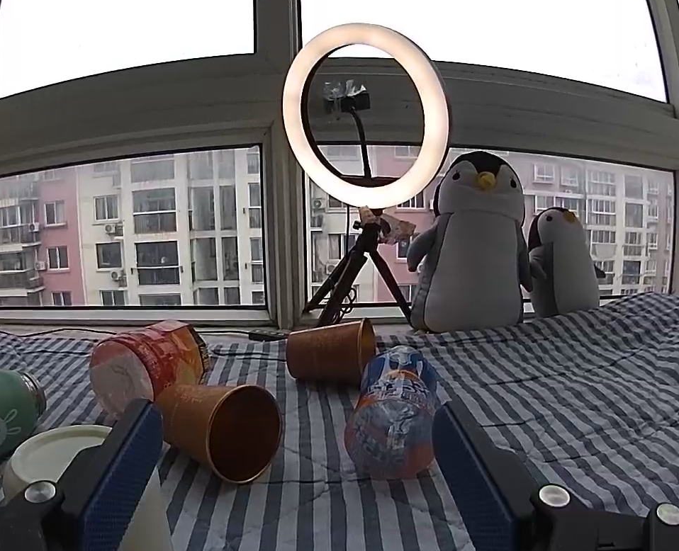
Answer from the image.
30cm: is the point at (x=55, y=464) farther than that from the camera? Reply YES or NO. NO
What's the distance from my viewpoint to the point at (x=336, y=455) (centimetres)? 31.5
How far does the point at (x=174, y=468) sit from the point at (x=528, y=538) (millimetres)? 288
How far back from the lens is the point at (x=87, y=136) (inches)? 24.7
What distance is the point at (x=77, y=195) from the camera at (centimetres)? 69.5
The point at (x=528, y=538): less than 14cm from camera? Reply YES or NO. YES
